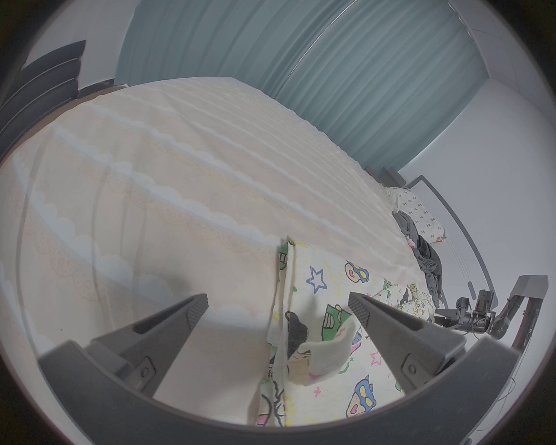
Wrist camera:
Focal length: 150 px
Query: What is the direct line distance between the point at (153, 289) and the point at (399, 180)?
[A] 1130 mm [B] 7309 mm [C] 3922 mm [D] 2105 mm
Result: D
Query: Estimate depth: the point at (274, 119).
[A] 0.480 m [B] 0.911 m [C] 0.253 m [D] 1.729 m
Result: A
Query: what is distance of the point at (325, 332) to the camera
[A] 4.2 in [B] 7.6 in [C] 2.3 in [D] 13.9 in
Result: A
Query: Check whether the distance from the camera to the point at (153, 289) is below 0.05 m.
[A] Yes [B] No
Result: B
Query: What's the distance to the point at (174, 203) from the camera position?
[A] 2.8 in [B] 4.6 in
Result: B
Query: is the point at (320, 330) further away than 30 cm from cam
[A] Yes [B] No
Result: B
